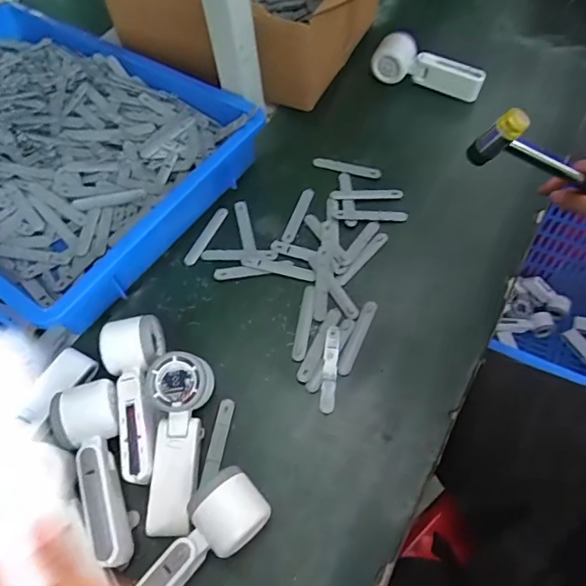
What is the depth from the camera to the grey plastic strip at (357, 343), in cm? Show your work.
Opposite edges: (372, 301), (340, 375)
Actual size across the view ≈ 9.1 cm
Size in the image = √((372 - 340)² + (375 - 301)²) = 81 px
Focal length ≈ 470 px
Distance from the camera = focal length × actual size / size in the image = 470 × 9.1 / 81 = 52.8 cm
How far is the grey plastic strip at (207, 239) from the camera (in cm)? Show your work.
Opposite edges: (225, 208), (186, 266)
Actual size across the view ≈ 9.1 cm
Size in the image = √((225 - 186)² + (266 - 208)²) = 70 px
Distance from the camera = focal length × actual size / size in the image = 470 × 9.1 / 70 = 61.1 cm
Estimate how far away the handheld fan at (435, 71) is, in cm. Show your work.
Opposite edges: (376, 48), (477, 98)
Actual size across the view ≈ 17.6 cm
Size in the image = √((477 - 376)² + (98 - 48)²) = 113 px
Distance from the camera = focal length × actual size / size in the image = 470 × 17.6 / 113 = 73.2 cm
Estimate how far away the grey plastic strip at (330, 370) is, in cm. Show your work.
Opposite edges: (333, 326), (326, 414)
Actual size across the view ≈ 9.7 cm
Size in the image = √((333 - 326)² + (414 - 326)²) = 88 px
Distance from the camera = focal length × actual size / size in the image = 470 × 9.7 / 88 = 51.8 cm
